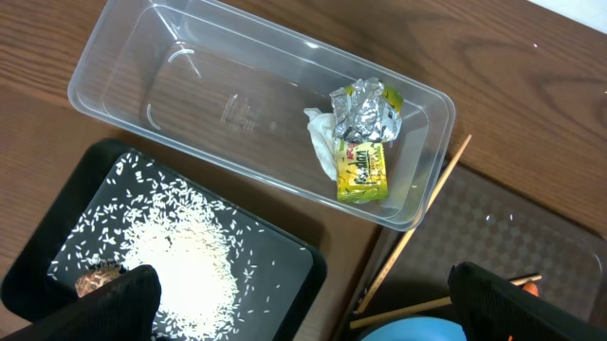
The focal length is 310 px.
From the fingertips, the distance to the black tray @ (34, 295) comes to 14.3 inches.
